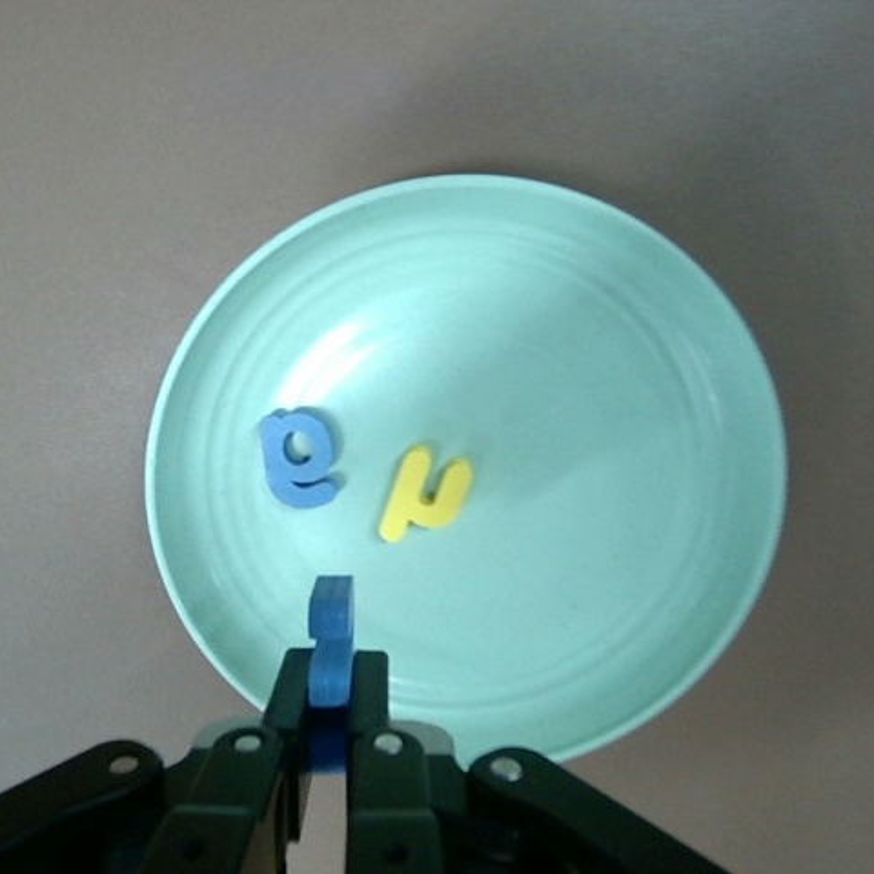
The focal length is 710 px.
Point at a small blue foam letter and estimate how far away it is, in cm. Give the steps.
Location: (294, 437)
Edge pixels: (294, 410), (303, 506)
Span in the image = √((303 - 294)² + (506 - 410)²) = 96 px
True span ≈ 3.3 cm
Depth = focal length × true span / span in the image = 710 × 3.3 / 96 = 24.4 cm
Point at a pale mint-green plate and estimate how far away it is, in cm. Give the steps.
Location: (505, 323)
Edge pixels: (165, 378), (774, 546)
Span in the image = √((774 - 165)² + (546 - 378)²) = 632 px
True span ≈ 19.6 cm
Depth = focal length × true span / span in the image = 710 × 19.6 / 632 = 22.0 cm
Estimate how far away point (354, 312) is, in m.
0.23
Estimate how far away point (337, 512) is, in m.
0.25
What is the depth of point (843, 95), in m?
0.21
